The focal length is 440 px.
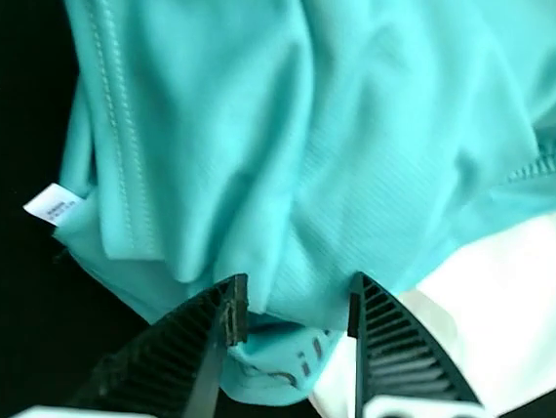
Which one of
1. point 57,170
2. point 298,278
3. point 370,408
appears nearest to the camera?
point 370,408

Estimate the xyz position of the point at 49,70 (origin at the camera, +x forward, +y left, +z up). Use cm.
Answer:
(19.4, 10.0, 6.0)

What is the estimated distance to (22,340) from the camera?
21.2 cm

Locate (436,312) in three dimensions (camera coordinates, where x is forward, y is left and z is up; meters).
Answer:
(0.186, -0.066, -0.043)

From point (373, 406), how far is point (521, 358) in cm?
14.1

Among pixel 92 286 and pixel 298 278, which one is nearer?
pixel 298 278

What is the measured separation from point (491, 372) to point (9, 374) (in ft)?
0.728

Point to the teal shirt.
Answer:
(310, 130)

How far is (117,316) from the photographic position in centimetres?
20.4

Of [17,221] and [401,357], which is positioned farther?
[17,221]

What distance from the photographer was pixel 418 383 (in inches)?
3.36

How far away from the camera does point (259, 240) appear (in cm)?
13.0

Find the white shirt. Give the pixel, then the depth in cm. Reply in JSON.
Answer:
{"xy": [523, 306], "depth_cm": 18.3}

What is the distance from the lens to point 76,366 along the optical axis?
0.689 feet

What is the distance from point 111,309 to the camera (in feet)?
0.670

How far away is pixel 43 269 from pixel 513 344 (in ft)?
0.686

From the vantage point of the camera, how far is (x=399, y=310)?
10.5cm

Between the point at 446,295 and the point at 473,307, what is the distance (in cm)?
1.2

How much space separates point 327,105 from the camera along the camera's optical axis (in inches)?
5.14
